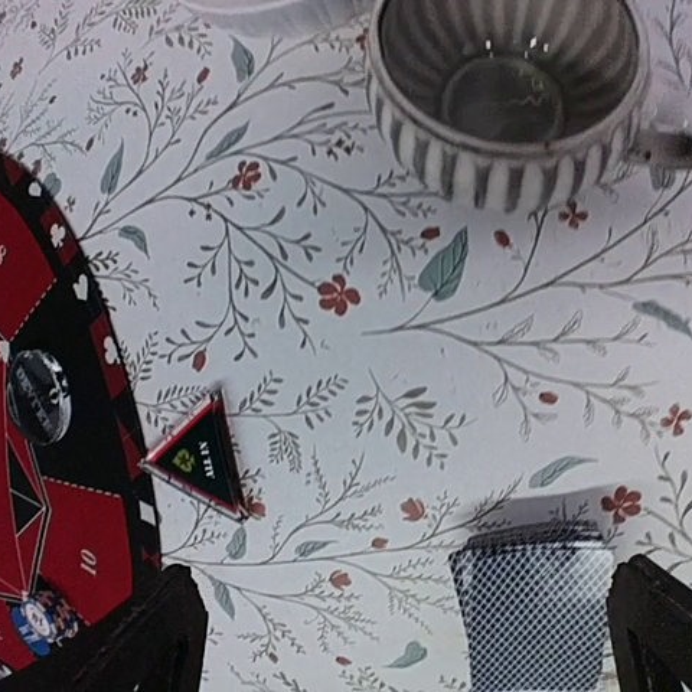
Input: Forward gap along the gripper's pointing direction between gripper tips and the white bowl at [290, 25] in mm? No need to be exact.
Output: 139 millimeters
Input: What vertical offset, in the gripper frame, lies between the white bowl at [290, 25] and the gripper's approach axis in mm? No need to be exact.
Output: 131 millimeters up
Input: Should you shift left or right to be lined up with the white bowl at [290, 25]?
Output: Left
